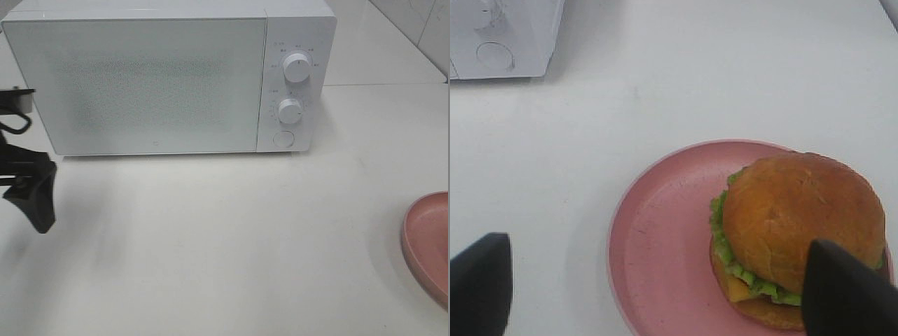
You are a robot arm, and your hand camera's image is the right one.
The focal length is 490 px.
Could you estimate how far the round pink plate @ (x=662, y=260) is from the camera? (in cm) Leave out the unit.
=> 38
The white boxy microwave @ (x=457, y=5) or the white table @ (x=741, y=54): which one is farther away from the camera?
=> white table
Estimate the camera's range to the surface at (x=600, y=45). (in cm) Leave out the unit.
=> 57
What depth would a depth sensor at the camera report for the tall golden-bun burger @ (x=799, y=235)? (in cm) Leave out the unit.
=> 29
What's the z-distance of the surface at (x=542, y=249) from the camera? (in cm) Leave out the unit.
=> 40
